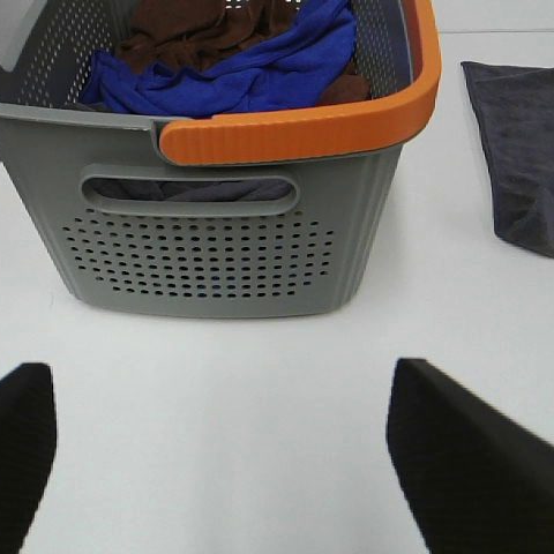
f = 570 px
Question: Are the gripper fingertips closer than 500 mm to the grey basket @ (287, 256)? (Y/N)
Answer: Y

